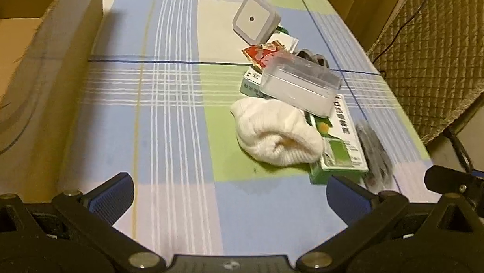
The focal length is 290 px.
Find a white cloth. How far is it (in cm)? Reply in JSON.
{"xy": [274, 132], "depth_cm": 28.8}
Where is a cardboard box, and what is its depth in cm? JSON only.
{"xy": [5, 59], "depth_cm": 32.0}
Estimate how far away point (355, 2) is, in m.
0.924
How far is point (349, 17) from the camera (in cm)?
96.7
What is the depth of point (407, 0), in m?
0.810
